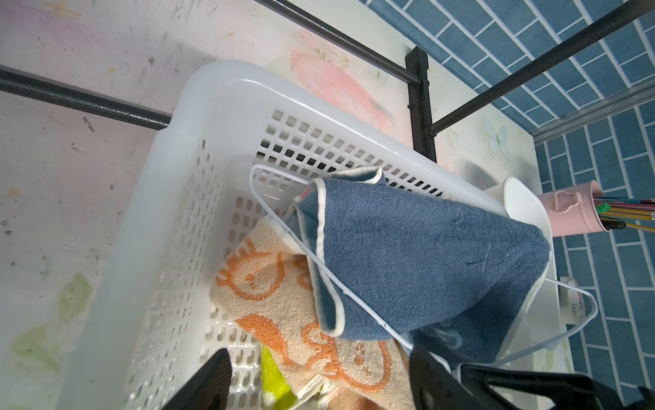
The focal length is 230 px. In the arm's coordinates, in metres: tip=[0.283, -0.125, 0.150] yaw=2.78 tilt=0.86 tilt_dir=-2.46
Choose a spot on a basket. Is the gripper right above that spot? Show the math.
Basket: pixel (226, 82)
Spot straight below the gripper: (271, 325)
Error right in the image ~ -0.044 m
Error up in the image ~ 0.130 m
Image right, in the arm's axes = (cos(yaw), sin(yaw)) = (cos(2.78), sin(2.78)) = (-0.935, 0.354)
Image up, in the arm's axes = (-sin(yaw), cos(yaw)) = (-0.354, -0.935)
Move = error right * image right + error up * image up = -0.044 * (-0.935, 0.354) + 0.130 * (-0.354, -0.935) = (-0.005, -0.137) m
New position = tip + move = (0.283, -0.125) + (-0.005, -0.137) = (0.278, -0.262) m
Length of the move = sqrt((-0.005)**2 + (-0.137)**2) = 0.137 m
Lined up (within 0.02 m)? 0.137 >= 0.02, so no
